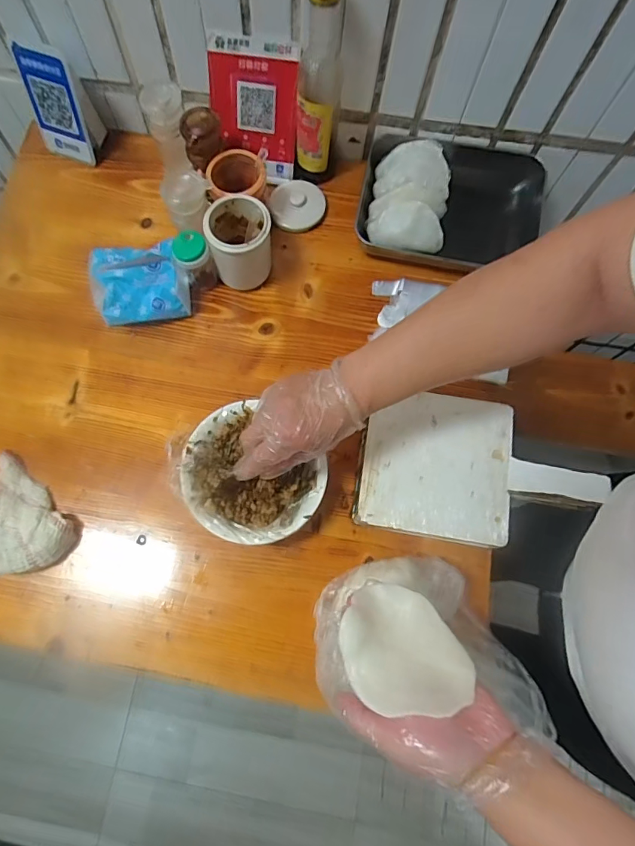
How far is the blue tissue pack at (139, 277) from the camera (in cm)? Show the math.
Endpoints: (91, 289), (189, 278)
Physical span ≈ 13.7 cm
Span in pixels = √((189 − 91)² + (289 − 278)²) = 99 px
Focal length ≈ 450 px
Depth = focal length × physical span ÷ span in pixels = 450 × 13.7 ÷ 99 = 62.3 cm
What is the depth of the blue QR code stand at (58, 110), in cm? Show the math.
Endpoints: (26, 43), (91, 166)
Physical span ≈ 20.7 cm
Span in pixels = √((91 − 26)² + (166 − 43)²) = 139 px
Depth = focal length × physical span ÷ span in pixels = 450 × 20.7 ÷ 139 = 67.0 cm
